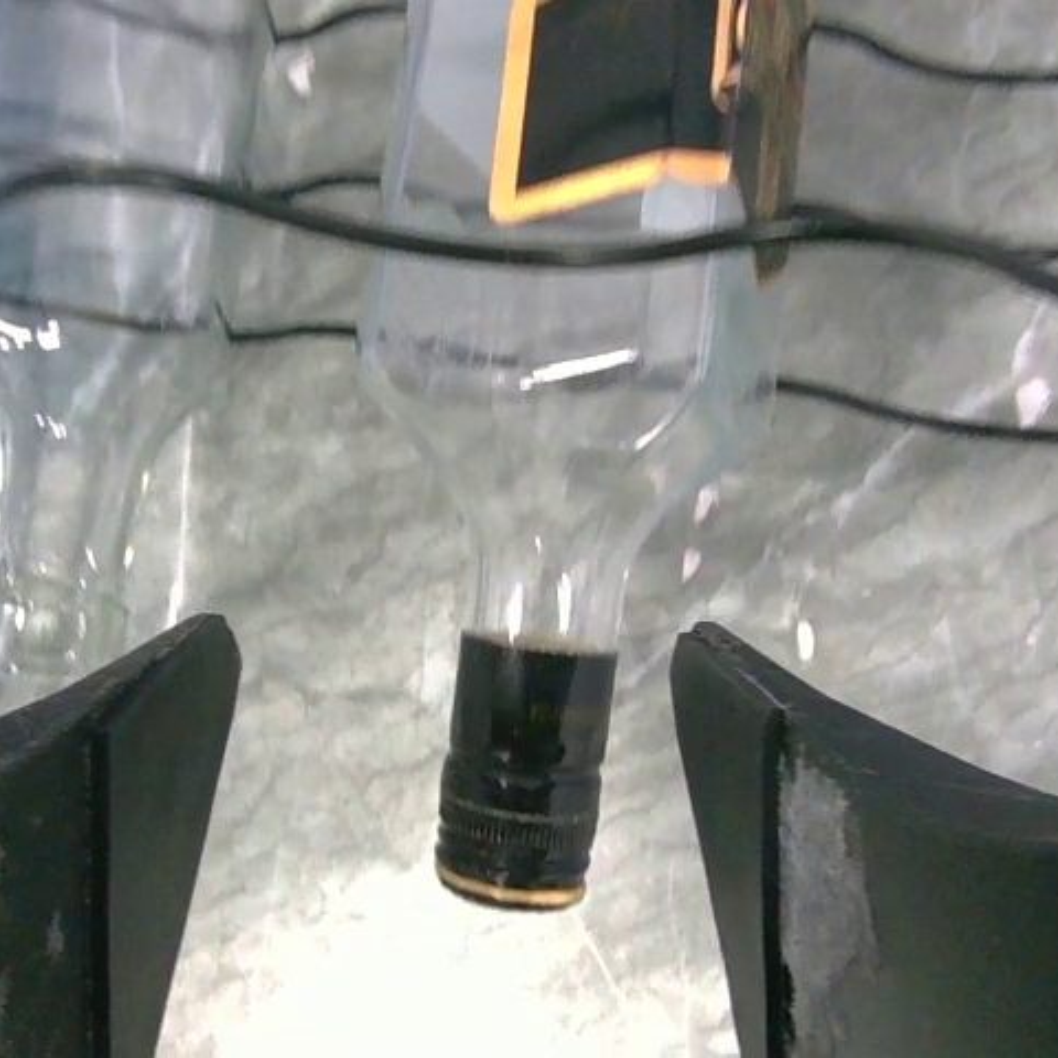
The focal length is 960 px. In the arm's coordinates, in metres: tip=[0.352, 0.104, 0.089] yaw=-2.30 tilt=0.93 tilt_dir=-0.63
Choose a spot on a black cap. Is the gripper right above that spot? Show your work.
Black cap: pixel (530, 728)
Where the gripper would land: (476, 635)
Error right in the picture: about 0.010 m
Error up in the picture: about -0.015 m
Picture right, in the arm's axes = (cos(yaw), sin(yaw)) = (cos(-2.30), sin(-2.30)) = (-0.666, -0.746)
Picture up, in the arm's axes = (-sin(yaw), cos(yaw)) = (0.746, -0.666)
Move = error right * picture right + error up * picture up = 0.010 * (-0.666, -0.746) + (-0.015) * (0.746, -0.666) = (-0.018, 0.003) m
New position = tip + move = (0.352, 0.104) + (-0.018, 0.003) = (0.334, 0.107) m
Distance to move = sqrt((-0.018)^2 + 0.003^2) = 0.018 m
Lined up (within 0.02 m)? 0.018 < 0.02, so yes
